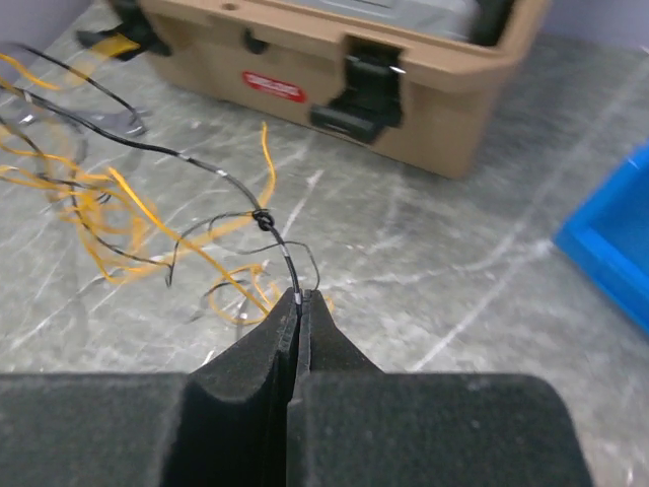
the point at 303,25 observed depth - 0.328 m
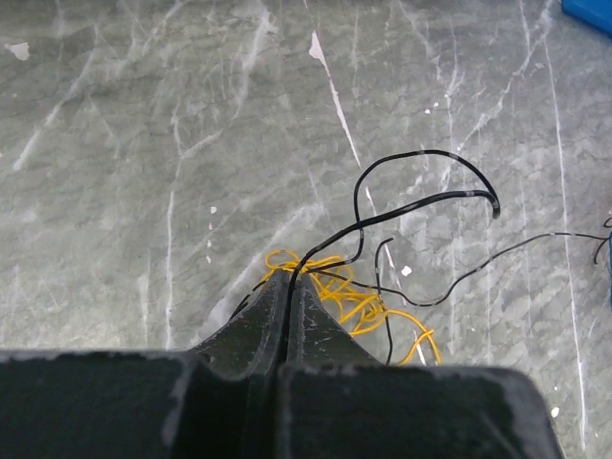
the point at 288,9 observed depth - 0.298 m
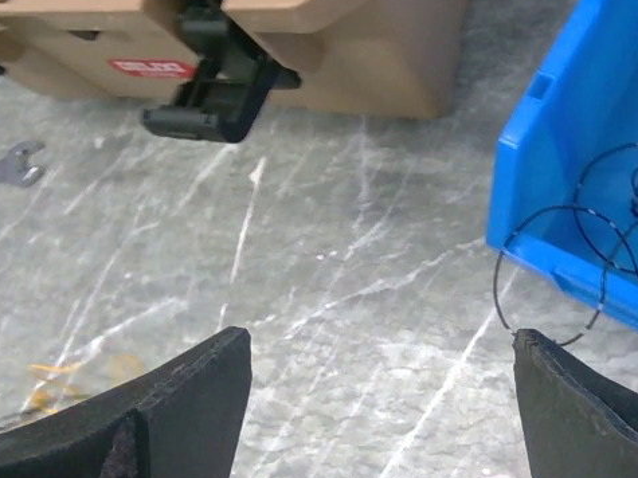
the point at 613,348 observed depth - 0.308 m
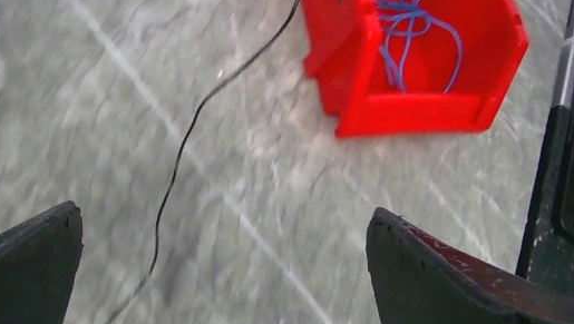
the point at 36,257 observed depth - 0.109 m
